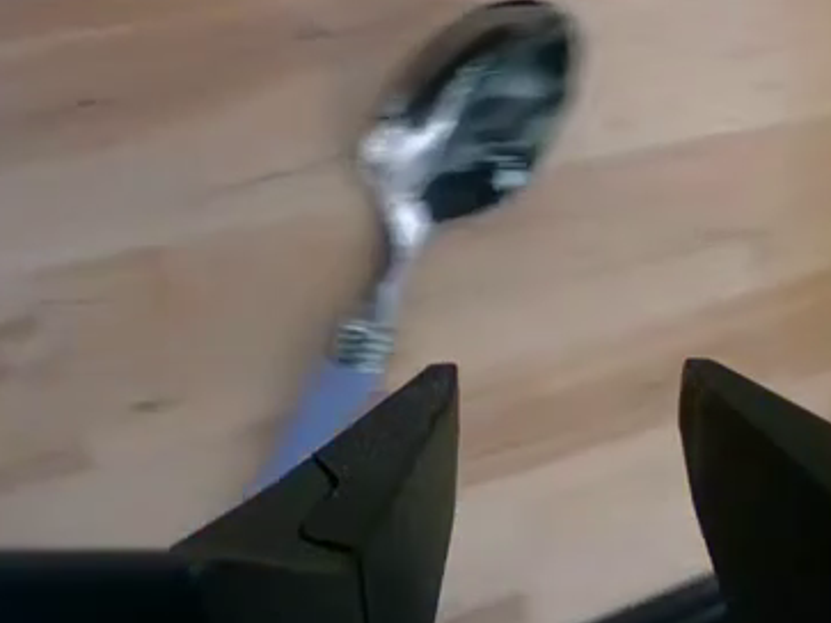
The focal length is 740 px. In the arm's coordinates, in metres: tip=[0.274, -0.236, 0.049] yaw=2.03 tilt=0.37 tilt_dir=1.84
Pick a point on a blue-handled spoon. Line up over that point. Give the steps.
Blue-handled spoon: at (431, 163)
Spot straight below the gripper: (450, 241)
Gap right in the image ≈ -0.006 m
Gap up in the image ≈ 0.021 m
Image right, in the arm's axes = (cos(yaw), sin(yaw)) = (cos(2.03), sin(2.03)) = (-0.443, 0.896)
Image up, in the arm's axes = (-sin(yaw), cos(yaw)) = (-0.896, -0.443)
Move = gap right · image right + gap up · image up = -0.006 · (-0.443, 0.896) + 0.021 · (-0.896, -0.443) = (-0.016, -0.015) m
Goal = tip + move = (0.274, -0.236) + (-0.016, -0.015) = (0.258, -0.251) m
Distance to move = √((-0.016)² + (-0.015)²) = 0.022 m
Lined up already (within 0.02 m)? 0.022 ≥ 0.02, so no
